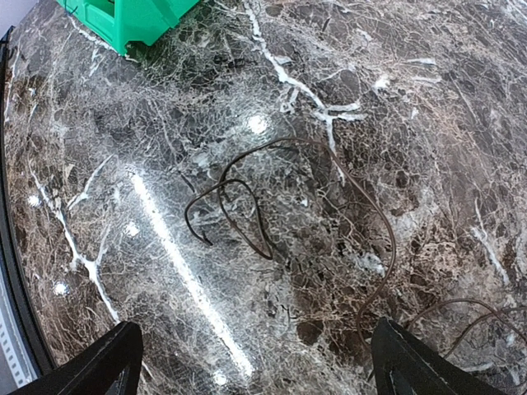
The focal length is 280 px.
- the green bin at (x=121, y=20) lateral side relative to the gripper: Left.
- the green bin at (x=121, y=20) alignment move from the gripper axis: 11.3 centimetres to the left, 14.1 centimetres up.
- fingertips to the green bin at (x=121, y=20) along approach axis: 16.9 centimetres.
